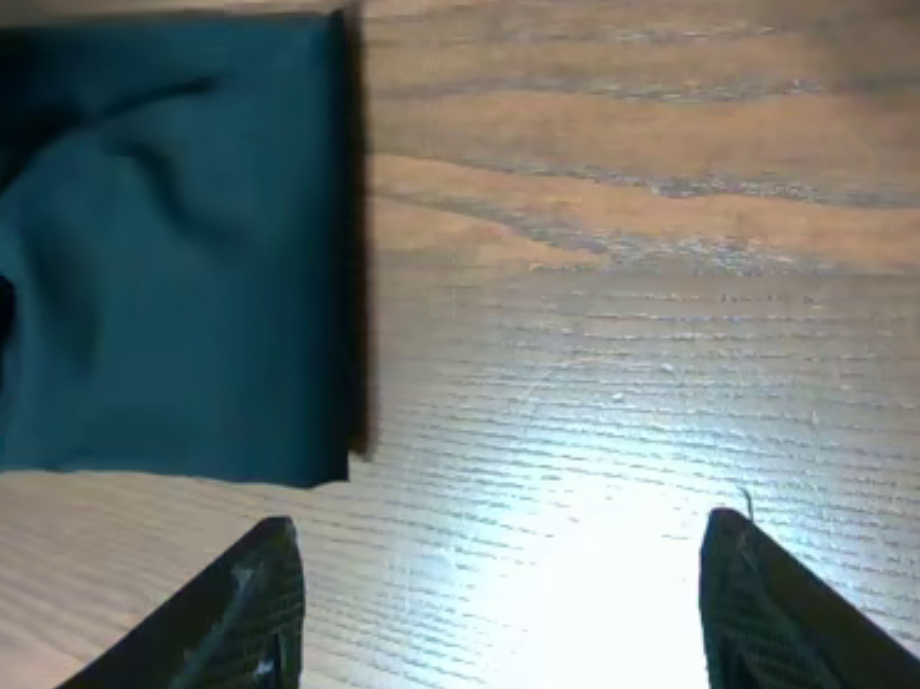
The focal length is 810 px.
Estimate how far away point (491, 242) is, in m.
0.249
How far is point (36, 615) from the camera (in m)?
0.345
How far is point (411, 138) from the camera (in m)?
0.259
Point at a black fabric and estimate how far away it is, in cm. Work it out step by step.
Position in the image: (36, 247)
Edges: (33, 32), (35, 470)
Size in pixels = √((35 − 33)² + (470 − 32)²) = 438 px
Real size ≈ 18.0 cm
Distance from the camera = focal length × real size / size in pixels = 810 × 18.0 / 438 = 33.3 cm
